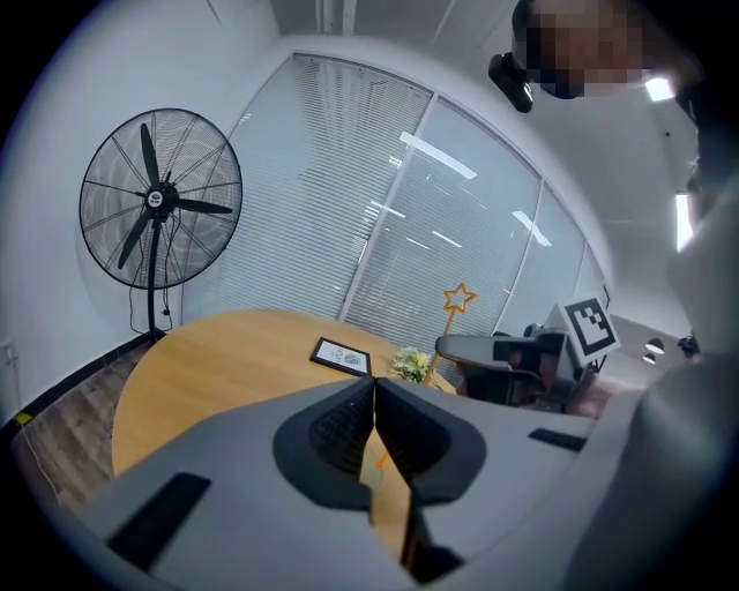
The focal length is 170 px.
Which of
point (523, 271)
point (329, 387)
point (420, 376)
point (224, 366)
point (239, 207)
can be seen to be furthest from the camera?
point (523, 271)

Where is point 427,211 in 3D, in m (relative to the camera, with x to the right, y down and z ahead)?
(0.329, -0.481, 0.934)

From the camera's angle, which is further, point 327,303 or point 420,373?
point 327,303

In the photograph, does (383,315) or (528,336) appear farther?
(383,315)

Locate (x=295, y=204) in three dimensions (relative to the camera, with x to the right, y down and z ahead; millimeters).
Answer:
(-411, -484, 840)

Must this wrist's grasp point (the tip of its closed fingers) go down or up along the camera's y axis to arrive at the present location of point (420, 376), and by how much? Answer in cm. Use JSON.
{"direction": "down", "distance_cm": 25.8}

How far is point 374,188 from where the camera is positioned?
87.6cm

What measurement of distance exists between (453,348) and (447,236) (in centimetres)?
97.6

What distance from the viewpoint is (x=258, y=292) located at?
90.6cm

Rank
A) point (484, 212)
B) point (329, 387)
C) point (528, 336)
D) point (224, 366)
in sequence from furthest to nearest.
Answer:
point (484, 212) → point (224, 366) → point (528, 336) → point (329, 387)

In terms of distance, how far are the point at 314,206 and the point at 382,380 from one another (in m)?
0.972

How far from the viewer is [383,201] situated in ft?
2.940

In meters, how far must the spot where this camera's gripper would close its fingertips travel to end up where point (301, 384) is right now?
0.379

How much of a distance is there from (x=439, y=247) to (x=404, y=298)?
0.371m

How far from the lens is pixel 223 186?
1.905 ft

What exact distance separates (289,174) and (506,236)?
4.751 ft

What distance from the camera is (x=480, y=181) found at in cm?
92.7

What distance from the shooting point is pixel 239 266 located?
86.1cm

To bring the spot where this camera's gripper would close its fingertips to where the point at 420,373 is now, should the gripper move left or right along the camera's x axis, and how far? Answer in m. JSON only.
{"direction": "right", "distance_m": 0.178}

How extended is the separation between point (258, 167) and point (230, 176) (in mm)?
256

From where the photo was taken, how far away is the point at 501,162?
91.0 centimetres

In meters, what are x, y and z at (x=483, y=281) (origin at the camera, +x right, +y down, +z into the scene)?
(0.763, -0.089, 1.068)

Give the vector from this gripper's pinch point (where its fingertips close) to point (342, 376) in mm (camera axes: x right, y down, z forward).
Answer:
(-94, 194, 378)

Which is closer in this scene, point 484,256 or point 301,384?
point 301,384

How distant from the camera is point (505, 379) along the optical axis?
0.462 feet

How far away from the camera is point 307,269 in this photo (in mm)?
921

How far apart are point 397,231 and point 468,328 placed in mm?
823
